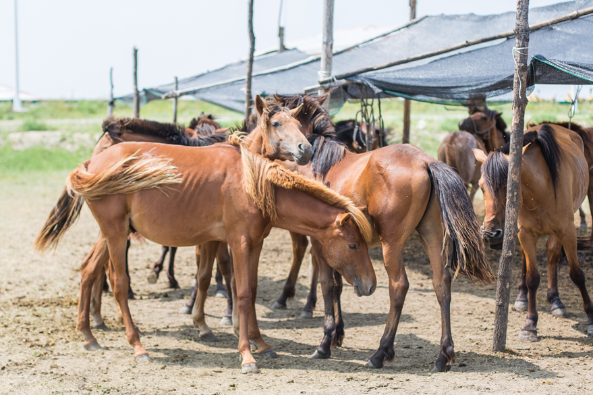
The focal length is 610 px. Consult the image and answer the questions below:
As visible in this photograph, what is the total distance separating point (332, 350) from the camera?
553cm

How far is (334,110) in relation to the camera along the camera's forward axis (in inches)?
390

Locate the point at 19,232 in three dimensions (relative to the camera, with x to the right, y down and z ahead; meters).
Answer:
(-5.28, 0.67, 11.54)

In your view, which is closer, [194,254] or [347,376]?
[347,376]

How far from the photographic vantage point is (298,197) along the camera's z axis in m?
5.04

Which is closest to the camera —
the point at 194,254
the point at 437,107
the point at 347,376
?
the point at 347,376

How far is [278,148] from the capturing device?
18.6ft

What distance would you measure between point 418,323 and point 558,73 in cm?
279

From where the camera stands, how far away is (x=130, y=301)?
24.9 ft

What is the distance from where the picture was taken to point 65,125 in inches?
1133

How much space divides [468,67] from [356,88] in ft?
7.69

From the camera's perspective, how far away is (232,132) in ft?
22.6

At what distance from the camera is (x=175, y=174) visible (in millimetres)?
5323

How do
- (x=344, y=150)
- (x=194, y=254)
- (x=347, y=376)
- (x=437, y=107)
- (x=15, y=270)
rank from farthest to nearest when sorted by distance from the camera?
(x=437, y=107)
(x=194, y=254)
(x=15, y=270)
(x=344, y=150)
(x=347, y=376)

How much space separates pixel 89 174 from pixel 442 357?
11.1ft

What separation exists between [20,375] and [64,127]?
81.9 feet

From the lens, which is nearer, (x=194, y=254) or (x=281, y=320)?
(x=281, y=320)

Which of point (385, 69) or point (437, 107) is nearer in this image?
point (385, 69)

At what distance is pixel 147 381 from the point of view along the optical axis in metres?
4.83

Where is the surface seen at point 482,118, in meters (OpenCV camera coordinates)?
(3.17, -1.35, 10.38)

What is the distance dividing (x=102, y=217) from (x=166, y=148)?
856mm

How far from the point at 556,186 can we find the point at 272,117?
8.91 feet

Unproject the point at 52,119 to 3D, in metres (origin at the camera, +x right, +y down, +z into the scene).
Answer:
(-13.52, -4.31, 33.58)
